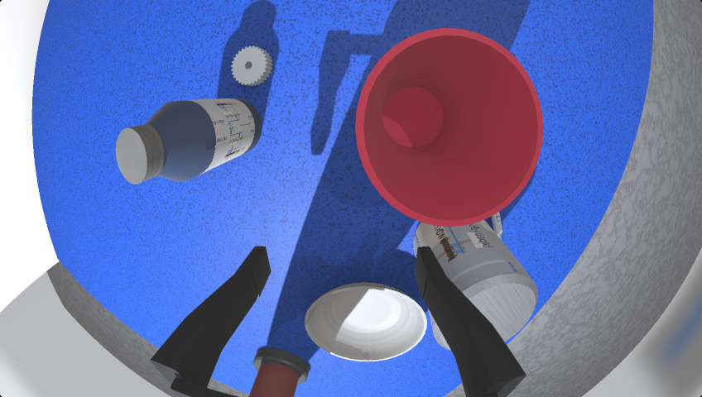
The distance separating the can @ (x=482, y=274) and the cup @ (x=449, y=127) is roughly 109 mm.
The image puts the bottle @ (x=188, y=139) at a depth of 115 mm.
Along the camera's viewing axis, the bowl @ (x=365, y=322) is 273 mm out.
